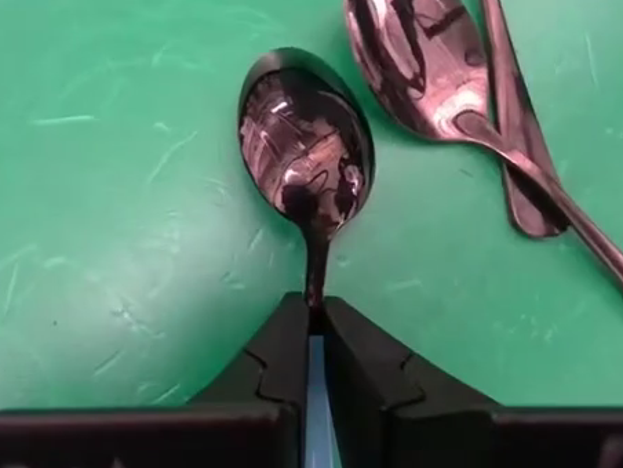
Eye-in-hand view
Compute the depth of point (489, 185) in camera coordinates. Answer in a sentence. Point (489, 185) sits 0.112 m from the camera.
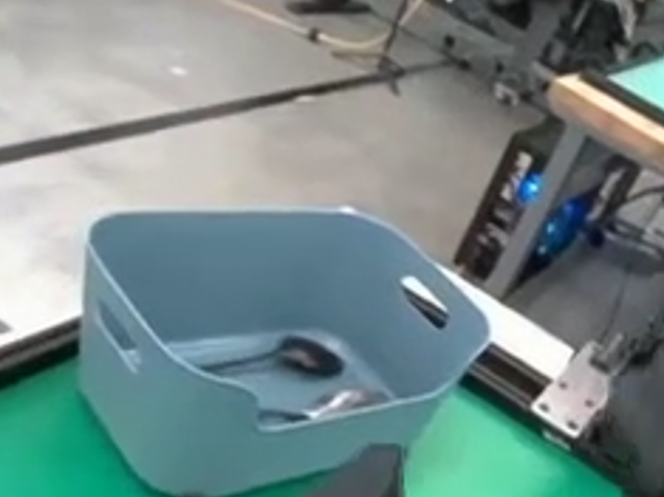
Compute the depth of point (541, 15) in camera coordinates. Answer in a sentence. Point (541, 15) sits 4.193 m from the camera.
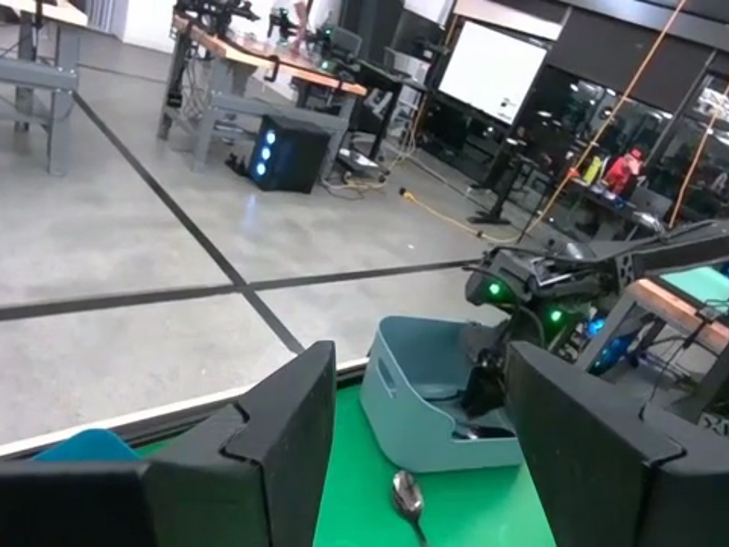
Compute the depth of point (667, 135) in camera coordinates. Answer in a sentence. Point (667, 135) sits 4.061 m from the camera.
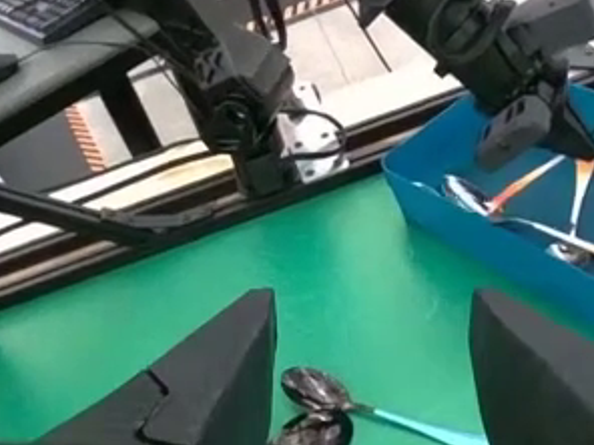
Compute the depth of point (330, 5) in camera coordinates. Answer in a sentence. Point (330, 5) sits 2.845 m from the camera.
